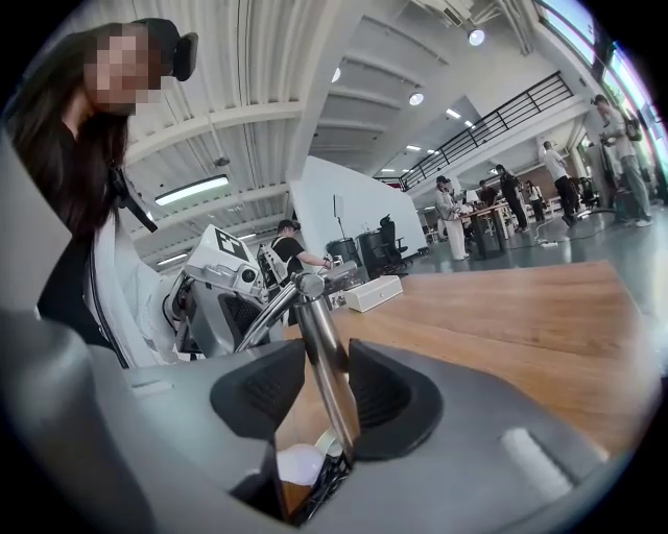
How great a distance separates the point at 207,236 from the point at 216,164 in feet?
7.162

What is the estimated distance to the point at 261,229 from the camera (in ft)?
15.413

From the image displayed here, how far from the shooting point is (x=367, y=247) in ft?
11.587

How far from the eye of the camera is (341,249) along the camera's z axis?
3.136 meters

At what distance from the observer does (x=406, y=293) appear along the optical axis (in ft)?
2.298

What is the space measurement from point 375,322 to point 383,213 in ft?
13.949

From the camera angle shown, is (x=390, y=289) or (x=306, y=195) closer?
(x=390, y=289)

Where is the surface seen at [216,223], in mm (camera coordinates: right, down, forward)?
(-3192, -1111, 3811)

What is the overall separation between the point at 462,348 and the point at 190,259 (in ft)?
1.648

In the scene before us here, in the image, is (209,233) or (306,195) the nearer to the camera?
(209,233)

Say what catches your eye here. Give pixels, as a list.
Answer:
- thick round post [309,312]

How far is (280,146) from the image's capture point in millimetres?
2085

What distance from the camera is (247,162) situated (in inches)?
84.99

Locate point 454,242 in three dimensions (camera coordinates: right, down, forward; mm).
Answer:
(2334, -389, 2503)

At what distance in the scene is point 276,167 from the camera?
8.486 feet

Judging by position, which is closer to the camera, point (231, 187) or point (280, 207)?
point (231, 187)

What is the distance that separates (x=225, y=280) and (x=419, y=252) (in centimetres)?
536.7

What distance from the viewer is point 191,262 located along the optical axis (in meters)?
0.139
